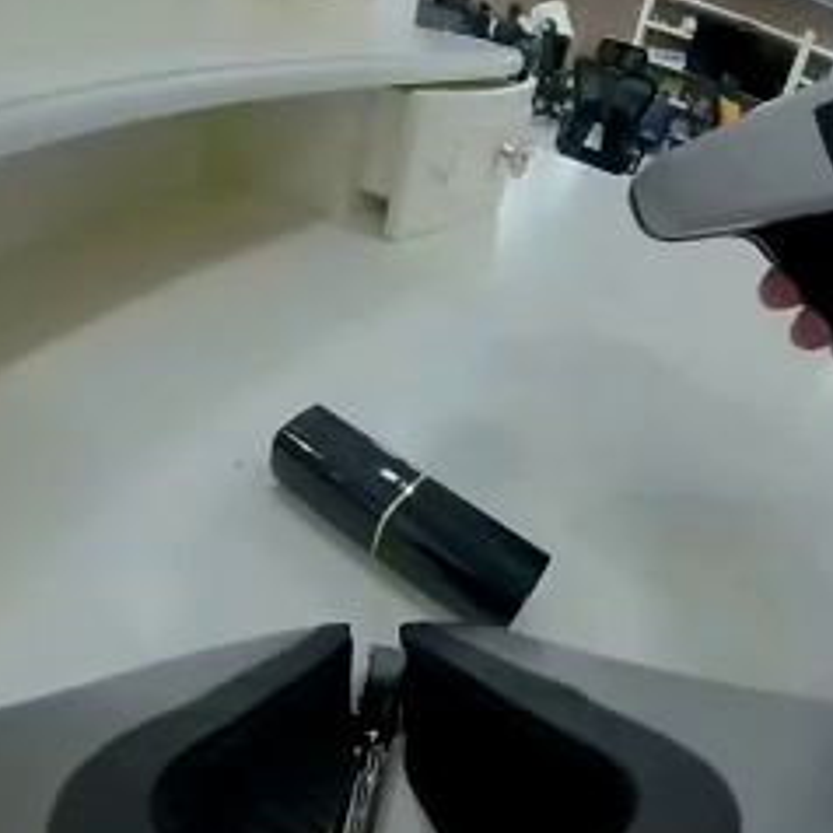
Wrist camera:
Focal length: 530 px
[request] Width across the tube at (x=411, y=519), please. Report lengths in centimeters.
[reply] about 2.4 centimetres
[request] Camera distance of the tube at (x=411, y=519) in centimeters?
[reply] about 12.2 centimetres
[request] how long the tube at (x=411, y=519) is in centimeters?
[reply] about 7.3 centimetres
